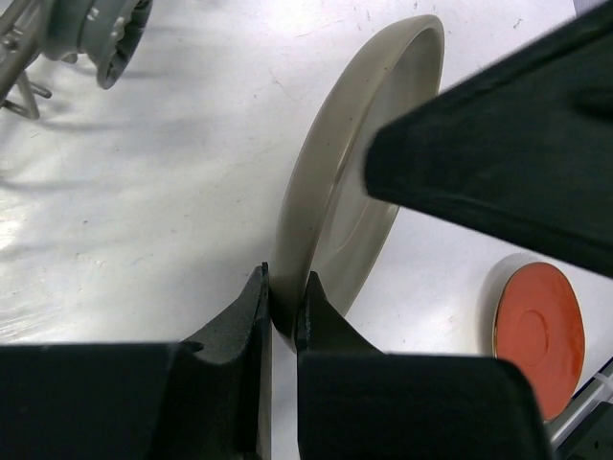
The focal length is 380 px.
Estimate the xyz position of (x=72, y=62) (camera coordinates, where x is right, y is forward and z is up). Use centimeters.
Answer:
(-10.0, 15.9, 7.3)

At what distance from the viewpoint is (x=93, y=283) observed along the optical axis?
0.514 feet

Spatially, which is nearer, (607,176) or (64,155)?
(607,176)

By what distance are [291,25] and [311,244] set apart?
17.0 cm

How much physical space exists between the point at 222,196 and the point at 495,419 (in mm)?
171

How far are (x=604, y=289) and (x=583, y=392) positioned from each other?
0.105 meters

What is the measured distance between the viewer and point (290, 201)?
10.4 cm

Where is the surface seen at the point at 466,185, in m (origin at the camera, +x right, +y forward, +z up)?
(0.027, 0.062, 0.008)

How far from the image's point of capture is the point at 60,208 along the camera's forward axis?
0.153 metres

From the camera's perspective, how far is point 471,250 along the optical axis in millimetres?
277

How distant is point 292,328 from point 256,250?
0.359 ft

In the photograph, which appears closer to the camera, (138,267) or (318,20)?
(138,267)

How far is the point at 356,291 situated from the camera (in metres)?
0.210

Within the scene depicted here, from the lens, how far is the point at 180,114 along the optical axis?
0.181 m

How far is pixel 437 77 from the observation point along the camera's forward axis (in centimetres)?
17.8

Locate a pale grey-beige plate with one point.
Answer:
(335,192)

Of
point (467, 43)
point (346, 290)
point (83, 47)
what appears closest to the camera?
point (83, 47)

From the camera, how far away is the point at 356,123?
0.097 m
